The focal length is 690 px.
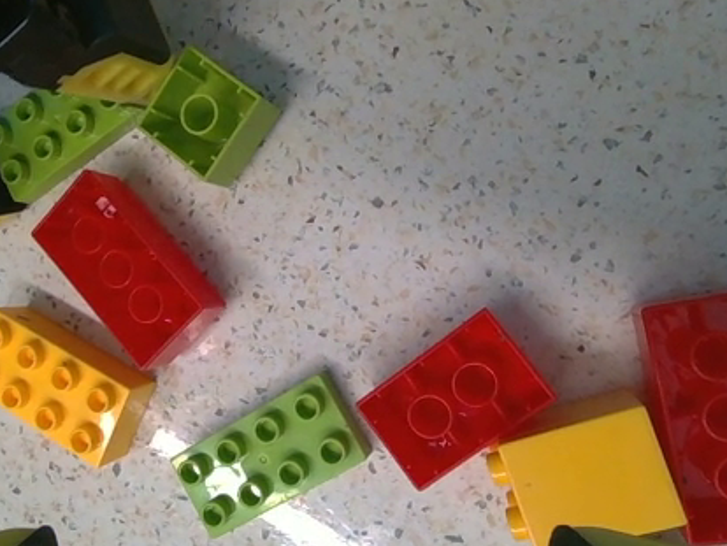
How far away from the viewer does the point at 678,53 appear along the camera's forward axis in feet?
0.68

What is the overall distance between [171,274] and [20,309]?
7.4 cm

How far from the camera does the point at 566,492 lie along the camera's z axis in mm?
182

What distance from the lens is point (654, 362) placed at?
187mm

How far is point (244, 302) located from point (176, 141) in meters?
0.06

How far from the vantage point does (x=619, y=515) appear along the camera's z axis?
180 mm

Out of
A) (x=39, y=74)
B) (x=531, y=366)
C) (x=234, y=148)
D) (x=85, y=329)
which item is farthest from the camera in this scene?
(x=85, y=329)

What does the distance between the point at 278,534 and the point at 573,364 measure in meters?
0.11

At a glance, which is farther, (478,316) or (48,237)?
(48,237)

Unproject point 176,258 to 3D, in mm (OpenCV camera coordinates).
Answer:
(-63, -5, 228)

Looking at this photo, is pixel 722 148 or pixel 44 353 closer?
pixel 722 148

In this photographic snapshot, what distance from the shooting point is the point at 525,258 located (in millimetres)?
216

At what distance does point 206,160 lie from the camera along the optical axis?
218 mm

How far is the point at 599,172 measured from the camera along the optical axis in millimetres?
212

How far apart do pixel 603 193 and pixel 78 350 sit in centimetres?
18.0

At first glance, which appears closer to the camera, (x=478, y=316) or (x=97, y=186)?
(x=478, y=316)

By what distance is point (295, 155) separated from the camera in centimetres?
23.2

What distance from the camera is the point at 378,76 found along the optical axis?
22.6 cm

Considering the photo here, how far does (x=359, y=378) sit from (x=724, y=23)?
14.8 cm

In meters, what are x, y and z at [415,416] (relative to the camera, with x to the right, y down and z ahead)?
(0.015, 0.042, 0.201)

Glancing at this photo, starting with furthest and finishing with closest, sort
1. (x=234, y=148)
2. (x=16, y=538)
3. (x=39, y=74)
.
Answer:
(x=234, y=148)
(x=39, y=74)
(x=16, y=538)

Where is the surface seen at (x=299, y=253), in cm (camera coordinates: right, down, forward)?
(-2.2, -0.6, 23.2)

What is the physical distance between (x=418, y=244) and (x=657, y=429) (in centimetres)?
8.6
